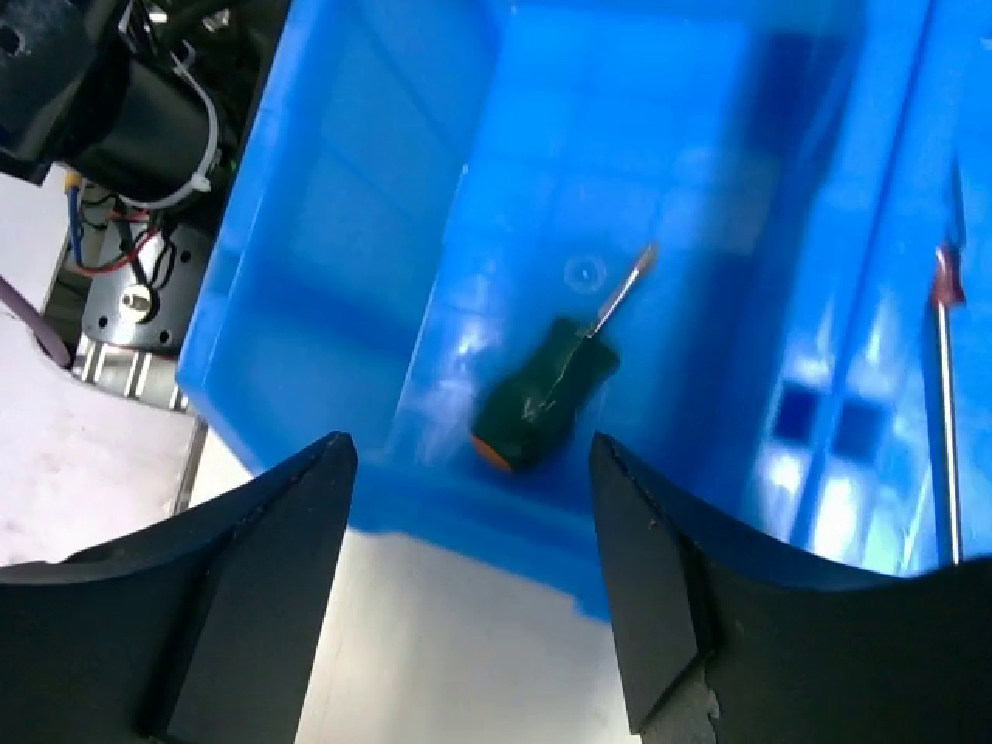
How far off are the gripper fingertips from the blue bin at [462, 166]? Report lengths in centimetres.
approximately 15.6 centimeters
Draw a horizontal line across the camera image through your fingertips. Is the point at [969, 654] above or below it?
below
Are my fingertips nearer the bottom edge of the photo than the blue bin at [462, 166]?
yes
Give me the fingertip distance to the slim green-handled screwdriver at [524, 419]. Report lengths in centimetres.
approximately 8.0 centimeters
